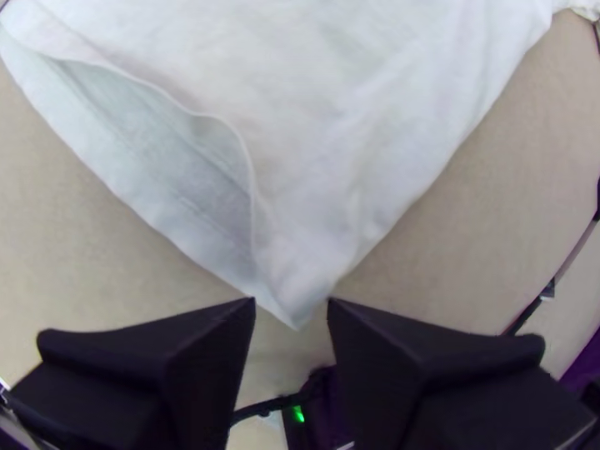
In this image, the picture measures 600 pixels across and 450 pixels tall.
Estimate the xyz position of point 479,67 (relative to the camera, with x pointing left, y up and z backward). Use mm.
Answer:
(-100, 87, -118)

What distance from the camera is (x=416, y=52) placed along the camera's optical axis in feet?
0.36

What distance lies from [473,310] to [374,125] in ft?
0.49

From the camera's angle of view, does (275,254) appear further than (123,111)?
Yes

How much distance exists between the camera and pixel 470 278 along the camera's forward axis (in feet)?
0.53

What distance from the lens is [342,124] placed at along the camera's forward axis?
0.12m

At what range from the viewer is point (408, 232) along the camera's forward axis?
140 mm

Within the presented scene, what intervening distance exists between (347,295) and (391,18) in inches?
5.50

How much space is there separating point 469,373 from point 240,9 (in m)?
0.14

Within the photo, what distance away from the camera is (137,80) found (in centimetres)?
9.2

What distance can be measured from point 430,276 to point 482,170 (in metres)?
0.07

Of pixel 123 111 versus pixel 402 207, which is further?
pixel 402 207

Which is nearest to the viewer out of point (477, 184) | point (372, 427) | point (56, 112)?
point (372, 427)

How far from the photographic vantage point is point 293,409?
0.14m

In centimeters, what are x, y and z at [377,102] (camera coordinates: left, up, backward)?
(-3.5, 5.4, -11.6)

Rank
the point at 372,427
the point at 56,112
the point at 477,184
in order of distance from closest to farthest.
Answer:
the point at 372,427, the point at 56,112, the point at 477,184

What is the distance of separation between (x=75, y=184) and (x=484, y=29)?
0.754 ft

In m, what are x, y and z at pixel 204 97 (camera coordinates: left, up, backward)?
(0.038, 0.051, -0.103)

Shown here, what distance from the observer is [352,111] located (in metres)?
0.12

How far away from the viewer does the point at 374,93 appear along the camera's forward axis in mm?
115

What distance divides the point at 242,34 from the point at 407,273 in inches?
5.58

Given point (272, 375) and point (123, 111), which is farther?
point (272, 375)

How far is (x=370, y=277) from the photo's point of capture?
5.67 inches
